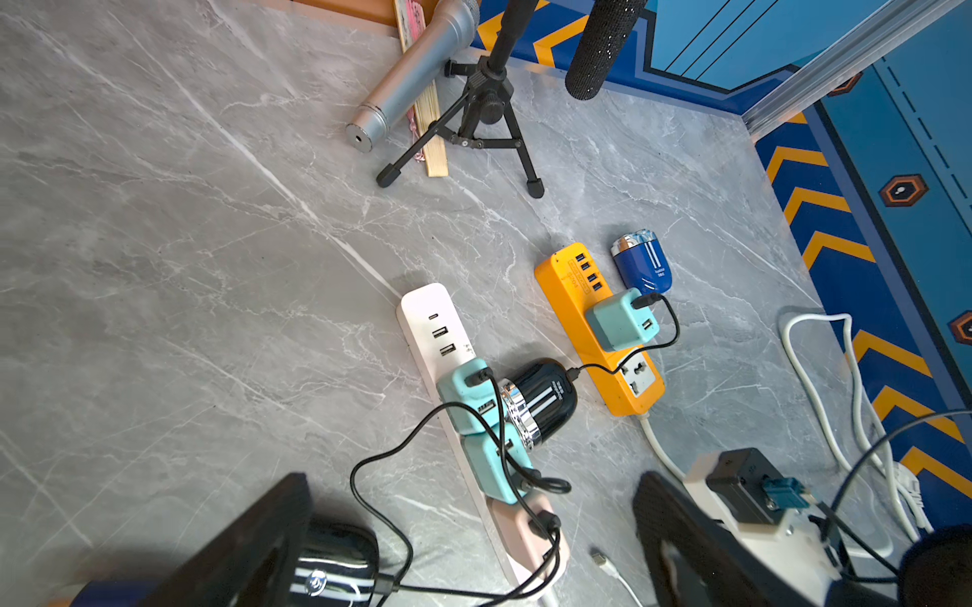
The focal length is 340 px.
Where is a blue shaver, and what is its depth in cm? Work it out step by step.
Pixel: (639, 260)
Edge pixels: (628, 233), (654, 292)
Apparent span = sqrt((654 - 628)^2 + (292 - 233)^2) = 64 px
True span ≈ 6.6 cm
Distance from the camera = focal length * true span / apparent span = 340 * 6.6 / 64 = 35.1 cm
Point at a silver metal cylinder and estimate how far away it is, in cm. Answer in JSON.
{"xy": [447, 36], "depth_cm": 34.8}
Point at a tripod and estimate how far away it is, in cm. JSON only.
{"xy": [484, 99], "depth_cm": 27.8}
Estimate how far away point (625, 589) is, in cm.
28.7
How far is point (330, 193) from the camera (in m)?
0.296
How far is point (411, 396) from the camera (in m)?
0.270
